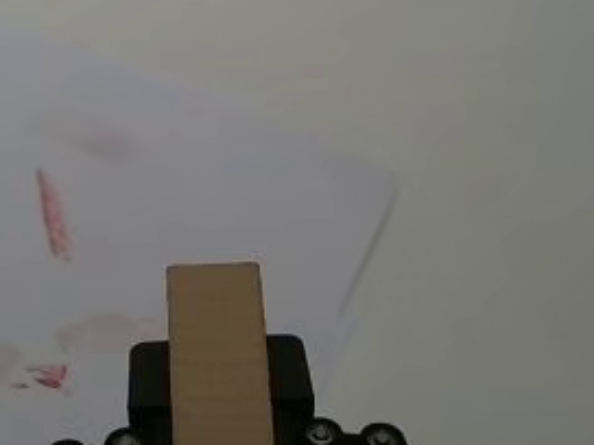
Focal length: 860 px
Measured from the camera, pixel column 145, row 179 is 30.3 centimeters away.
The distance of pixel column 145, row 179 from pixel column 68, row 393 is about 8.0 centimeters.
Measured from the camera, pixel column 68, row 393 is 26.3 centimeters away.
